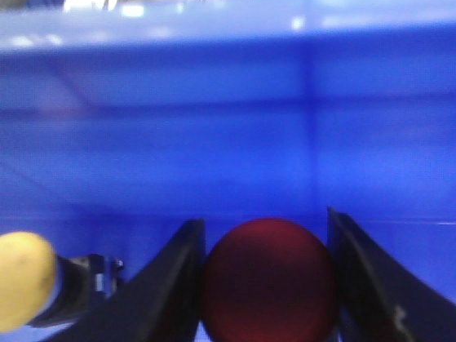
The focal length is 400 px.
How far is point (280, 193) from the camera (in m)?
0.172
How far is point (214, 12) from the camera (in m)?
0.091
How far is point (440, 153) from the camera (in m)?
0.132
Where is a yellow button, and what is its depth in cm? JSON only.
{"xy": [28, 258], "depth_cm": 15.7}
